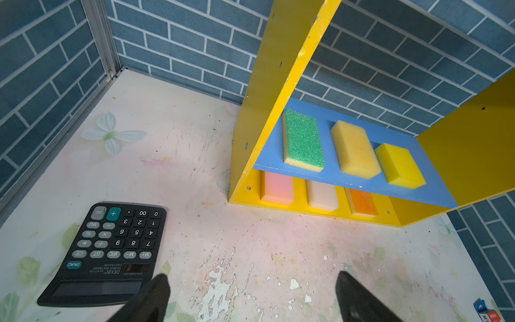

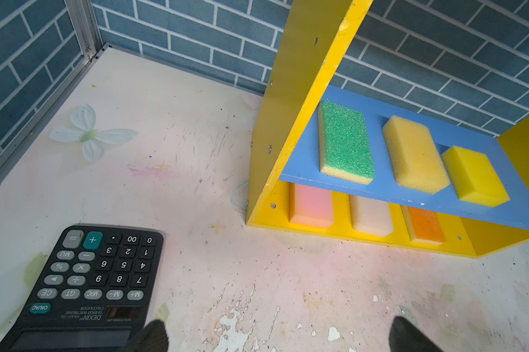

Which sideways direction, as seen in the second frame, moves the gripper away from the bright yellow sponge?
left
